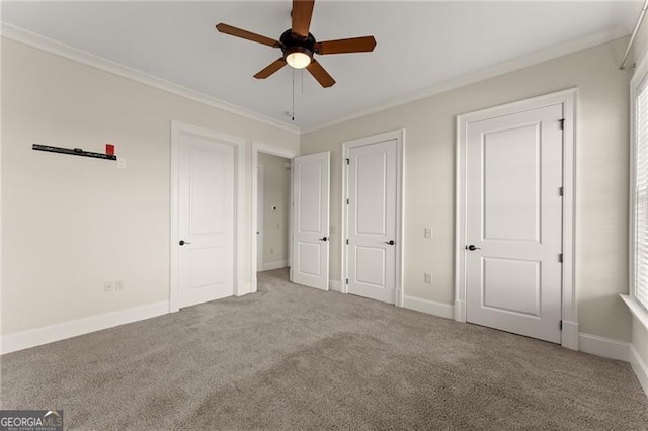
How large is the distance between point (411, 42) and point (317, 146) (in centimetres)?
254

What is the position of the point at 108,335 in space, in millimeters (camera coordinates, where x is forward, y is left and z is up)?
(2852, 2174, -1212)

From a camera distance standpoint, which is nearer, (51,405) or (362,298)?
(51,405)

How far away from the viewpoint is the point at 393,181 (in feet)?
12.9

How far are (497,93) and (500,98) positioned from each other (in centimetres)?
7

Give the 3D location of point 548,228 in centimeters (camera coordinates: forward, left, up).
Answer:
(274, -218, -12)

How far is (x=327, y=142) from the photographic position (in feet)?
15.8

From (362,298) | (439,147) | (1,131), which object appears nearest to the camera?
(1,131)

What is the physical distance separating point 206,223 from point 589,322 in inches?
174

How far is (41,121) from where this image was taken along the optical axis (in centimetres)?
265

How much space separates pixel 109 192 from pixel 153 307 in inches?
55.9

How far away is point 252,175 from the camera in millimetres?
4488

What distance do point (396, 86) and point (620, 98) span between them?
2.07 metres

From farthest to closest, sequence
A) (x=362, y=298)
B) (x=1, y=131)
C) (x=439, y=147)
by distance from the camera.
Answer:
(x=362, y=298), (x=439, y=147), (x=1, y=131)

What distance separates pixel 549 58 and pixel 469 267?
2.25 m

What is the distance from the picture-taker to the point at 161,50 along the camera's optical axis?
2.79 meters

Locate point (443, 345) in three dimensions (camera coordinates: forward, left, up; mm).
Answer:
(2668, -1134, -1230)

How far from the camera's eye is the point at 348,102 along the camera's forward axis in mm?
4035

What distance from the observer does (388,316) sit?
3463mm

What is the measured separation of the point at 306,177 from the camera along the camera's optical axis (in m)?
4.96

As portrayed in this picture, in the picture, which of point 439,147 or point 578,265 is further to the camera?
point 439,147

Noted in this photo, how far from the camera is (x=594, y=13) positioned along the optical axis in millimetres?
2256
